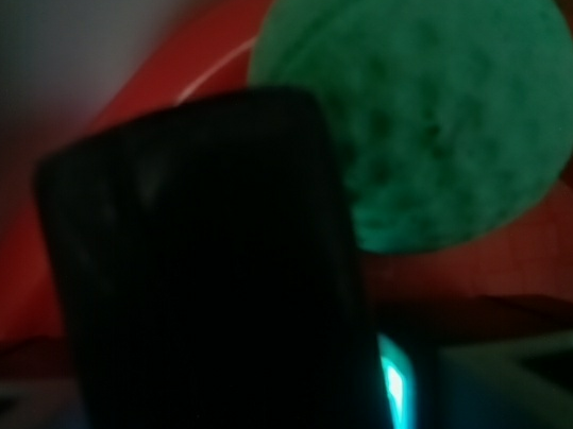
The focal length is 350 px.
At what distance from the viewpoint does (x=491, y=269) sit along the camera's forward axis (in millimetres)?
63

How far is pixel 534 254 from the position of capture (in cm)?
6.3

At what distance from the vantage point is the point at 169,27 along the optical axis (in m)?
0.054

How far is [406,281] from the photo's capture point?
2.47 inches

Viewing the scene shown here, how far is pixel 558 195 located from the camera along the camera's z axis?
64 millimetres

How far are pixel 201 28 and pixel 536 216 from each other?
0.219 ft

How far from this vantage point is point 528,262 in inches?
2.50

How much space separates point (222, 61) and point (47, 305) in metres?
0.050

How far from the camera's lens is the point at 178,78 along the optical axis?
5.4cm

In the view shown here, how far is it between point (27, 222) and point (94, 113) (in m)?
0.021

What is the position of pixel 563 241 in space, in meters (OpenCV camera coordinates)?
(0.051, 0.005, 0.064)

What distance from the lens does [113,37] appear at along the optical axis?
5.3cm

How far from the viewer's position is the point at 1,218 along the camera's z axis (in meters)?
0.053

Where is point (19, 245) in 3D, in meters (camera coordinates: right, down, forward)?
(-0.044, 0.005, 0.053)

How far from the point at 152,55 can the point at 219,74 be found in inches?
0.45

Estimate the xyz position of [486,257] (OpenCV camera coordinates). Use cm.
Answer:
(3.6, 0.8, 6.3)

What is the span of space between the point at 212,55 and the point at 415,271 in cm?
5.0

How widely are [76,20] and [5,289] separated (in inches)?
1.78
